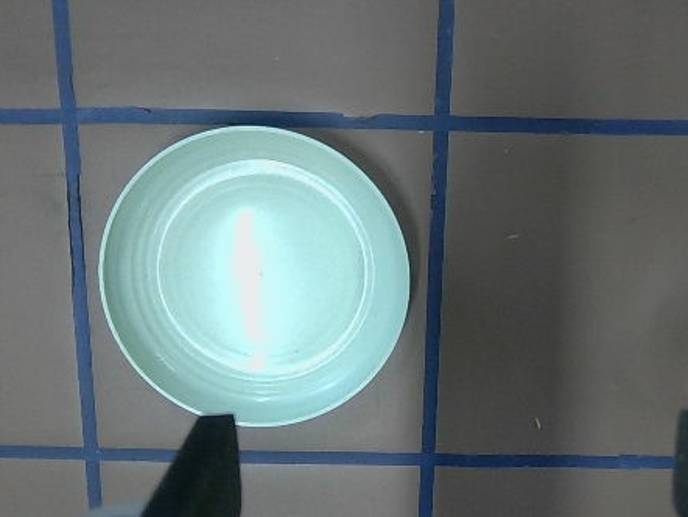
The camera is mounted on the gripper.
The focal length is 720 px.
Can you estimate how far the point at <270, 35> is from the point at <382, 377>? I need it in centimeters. 23.9cm
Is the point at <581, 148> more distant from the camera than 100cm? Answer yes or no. no
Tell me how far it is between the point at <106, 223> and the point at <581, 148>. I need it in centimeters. 31.8cm
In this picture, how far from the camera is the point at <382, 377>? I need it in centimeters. 49.7cm
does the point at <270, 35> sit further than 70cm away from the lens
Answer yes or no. no
